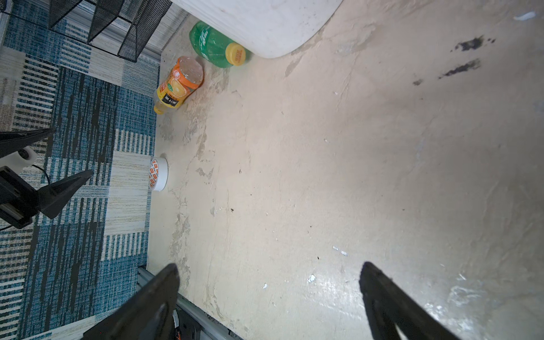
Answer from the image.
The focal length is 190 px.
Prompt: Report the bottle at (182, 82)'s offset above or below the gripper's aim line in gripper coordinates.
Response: 0.057 meters up.

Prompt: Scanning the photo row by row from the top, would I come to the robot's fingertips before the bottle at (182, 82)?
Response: No.

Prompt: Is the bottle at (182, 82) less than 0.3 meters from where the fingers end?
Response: No.

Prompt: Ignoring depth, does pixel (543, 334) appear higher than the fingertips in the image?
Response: No.

